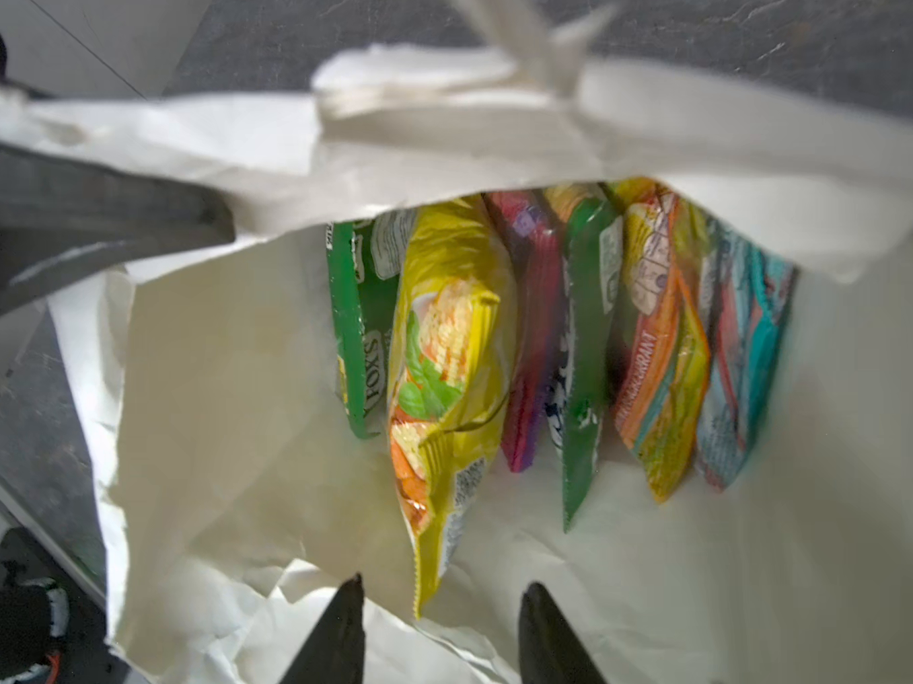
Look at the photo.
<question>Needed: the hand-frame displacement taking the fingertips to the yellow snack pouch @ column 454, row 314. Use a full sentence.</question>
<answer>The end effector reaches the yellow snack pouch @ column 454, row 314 with its fingertips after moving 5 millimetres to the right, 33 millimetres up and 66 millimetres forward.</answer>
